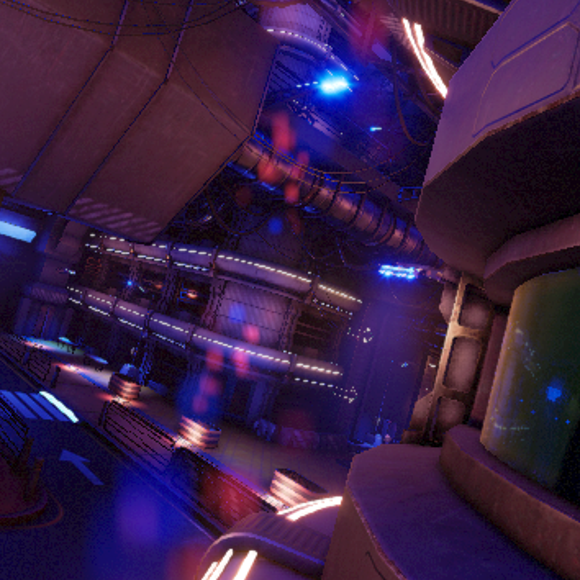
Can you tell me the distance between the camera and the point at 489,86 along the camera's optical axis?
2.27 metres

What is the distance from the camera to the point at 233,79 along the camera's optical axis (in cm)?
1326

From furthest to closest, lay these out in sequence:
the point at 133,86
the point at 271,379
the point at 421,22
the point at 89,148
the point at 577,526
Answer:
the point at 271,379
the point at 89,148
the point at 133,86
the point at 421,22
the point at 577,526

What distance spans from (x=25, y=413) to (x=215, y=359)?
10584mm

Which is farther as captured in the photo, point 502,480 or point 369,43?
point 369,43

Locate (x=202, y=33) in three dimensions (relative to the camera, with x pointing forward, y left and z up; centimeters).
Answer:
(1241, 218, 630)

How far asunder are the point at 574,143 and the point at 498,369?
1.87 meters

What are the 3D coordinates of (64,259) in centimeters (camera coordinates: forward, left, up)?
(4041, 1796, 248)

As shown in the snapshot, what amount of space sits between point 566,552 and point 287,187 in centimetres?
1698

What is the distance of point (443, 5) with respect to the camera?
3.66m

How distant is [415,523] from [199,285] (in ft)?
101

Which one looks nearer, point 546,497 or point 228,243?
point 546,497

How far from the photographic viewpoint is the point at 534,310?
2.93 m

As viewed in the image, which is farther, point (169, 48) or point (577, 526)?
point (169, 48)

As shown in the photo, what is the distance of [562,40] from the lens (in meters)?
1.85

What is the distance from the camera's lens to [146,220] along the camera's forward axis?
1526 centimetres

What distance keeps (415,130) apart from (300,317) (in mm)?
13198

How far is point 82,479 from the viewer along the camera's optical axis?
1628 cm

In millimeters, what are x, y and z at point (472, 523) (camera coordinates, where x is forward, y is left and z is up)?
(2375, -778, -1000)

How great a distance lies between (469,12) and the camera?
3.57 metres

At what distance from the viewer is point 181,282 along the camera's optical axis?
111 ft

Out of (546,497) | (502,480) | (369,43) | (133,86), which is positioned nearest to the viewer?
(546,497)

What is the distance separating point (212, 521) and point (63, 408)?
35.0 feet
